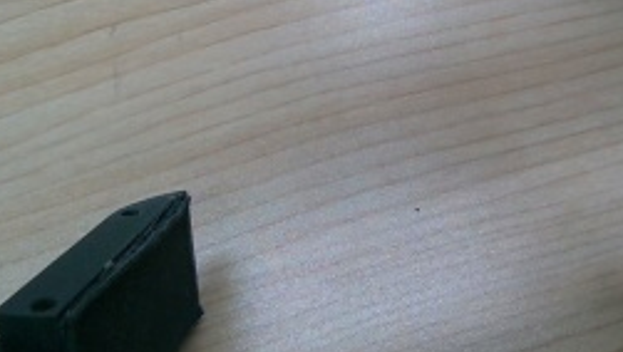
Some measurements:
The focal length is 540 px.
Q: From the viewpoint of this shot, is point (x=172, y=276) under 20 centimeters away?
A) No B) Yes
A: B
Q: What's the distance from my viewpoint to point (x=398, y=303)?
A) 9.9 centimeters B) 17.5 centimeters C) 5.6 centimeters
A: A
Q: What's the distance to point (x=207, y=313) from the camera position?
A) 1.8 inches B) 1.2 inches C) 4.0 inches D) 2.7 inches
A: C
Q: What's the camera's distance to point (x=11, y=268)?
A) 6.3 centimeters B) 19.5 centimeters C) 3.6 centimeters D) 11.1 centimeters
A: D
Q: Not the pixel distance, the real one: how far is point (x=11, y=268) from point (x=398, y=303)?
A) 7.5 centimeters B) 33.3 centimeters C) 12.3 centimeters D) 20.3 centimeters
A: A
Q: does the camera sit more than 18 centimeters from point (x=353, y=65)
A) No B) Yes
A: A
